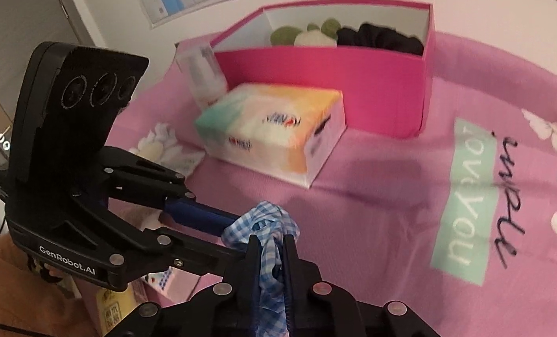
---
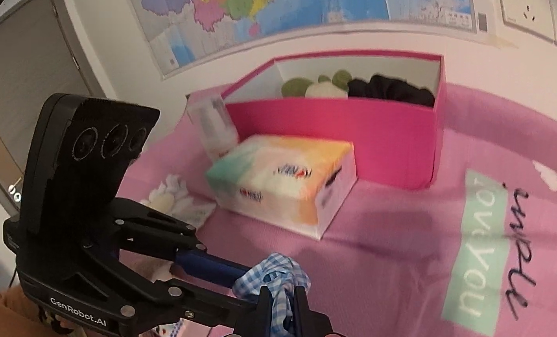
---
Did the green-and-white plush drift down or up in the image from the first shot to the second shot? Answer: down
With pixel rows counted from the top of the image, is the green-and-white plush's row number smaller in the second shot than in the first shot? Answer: no
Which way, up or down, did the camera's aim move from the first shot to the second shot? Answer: up
